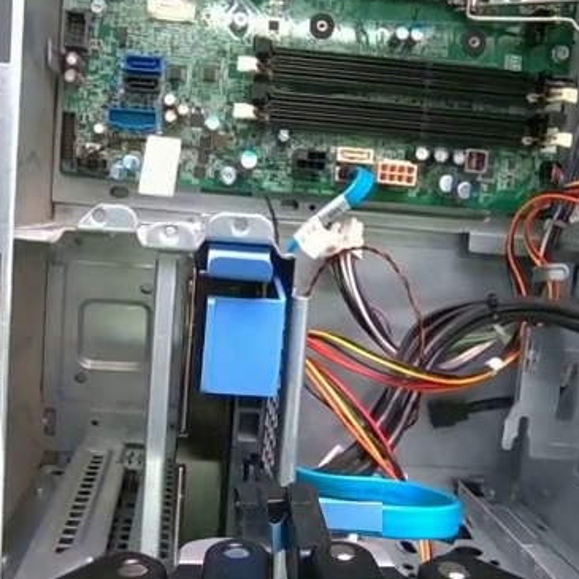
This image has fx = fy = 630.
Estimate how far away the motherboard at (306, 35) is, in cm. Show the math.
Actual size ~ 24.2 cm
Endpoints: (62, 24), (571, 47)
Apparent size = sqrt((571 - 62)**2 + (47 - 24)**2) = 510 px
Distance from the camera = focal length * actual size / apparent size = 630 * 24.2 / 510 = 29.9 cm
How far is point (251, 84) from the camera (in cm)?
29.3
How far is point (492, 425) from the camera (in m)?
0.335
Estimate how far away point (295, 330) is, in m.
0.176
